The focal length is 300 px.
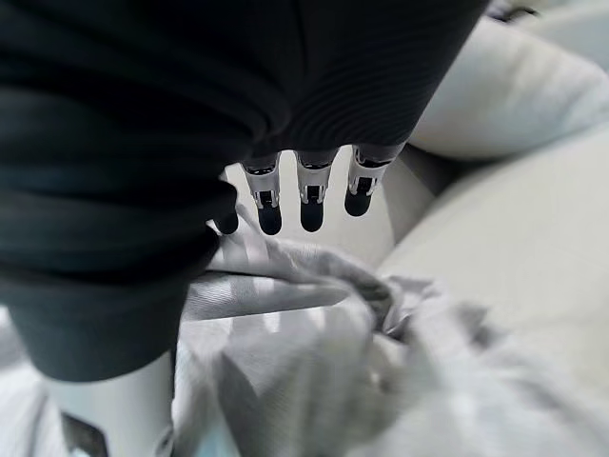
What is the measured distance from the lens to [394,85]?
7.4cm

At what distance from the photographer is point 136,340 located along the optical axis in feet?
0.22

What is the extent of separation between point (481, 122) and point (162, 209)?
0.49 m

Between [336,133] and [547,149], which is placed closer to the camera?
[336,133]

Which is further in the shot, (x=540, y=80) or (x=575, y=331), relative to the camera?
(x=540, y=80)

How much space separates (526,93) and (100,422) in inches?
20.83

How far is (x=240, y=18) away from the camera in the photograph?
0.05 m

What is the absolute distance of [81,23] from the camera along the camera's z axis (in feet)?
0.13

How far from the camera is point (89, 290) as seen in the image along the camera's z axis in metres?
0.06

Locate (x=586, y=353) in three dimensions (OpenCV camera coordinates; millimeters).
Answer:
(157, 59, 158)

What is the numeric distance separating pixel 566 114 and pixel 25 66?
21.50 inches

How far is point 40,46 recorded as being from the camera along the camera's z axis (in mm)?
39

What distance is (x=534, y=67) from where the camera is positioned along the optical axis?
0.38m

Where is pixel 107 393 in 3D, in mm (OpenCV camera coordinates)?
(-41, 33, 67)

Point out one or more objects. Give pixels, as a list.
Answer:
- garment [380, 362]

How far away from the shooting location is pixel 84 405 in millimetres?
67

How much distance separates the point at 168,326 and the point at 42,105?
5.0 centimetres

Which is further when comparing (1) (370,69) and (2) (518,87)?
(2) (518,87)
